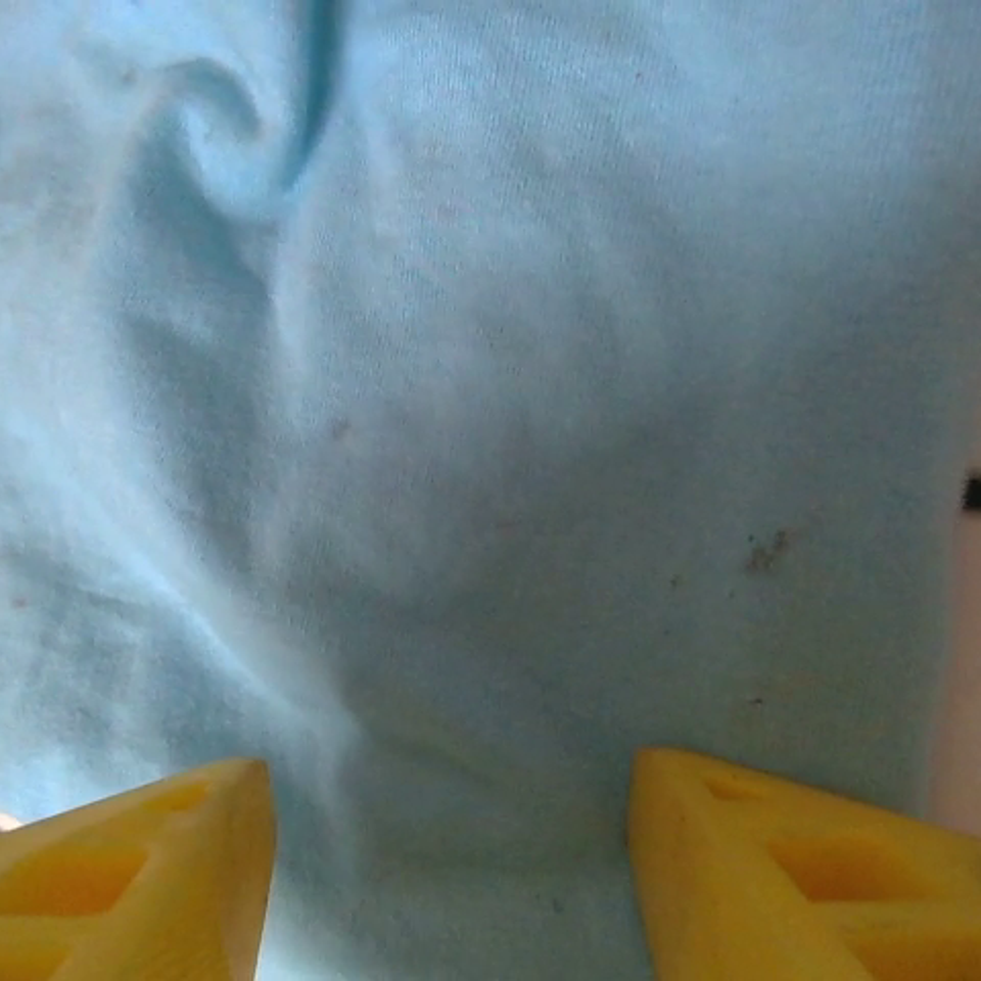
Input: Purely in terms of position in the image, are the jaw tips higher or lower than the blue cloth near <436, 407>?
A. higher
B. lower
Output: B
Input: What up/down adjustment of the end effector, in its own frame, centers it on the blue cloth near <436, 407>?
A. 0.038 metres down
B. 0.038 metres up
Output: B
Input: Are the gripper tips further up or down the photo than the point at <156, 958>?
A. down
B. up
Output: B
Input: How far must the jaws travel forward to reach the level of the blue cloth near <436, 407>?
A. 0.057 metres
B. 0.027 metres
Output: B
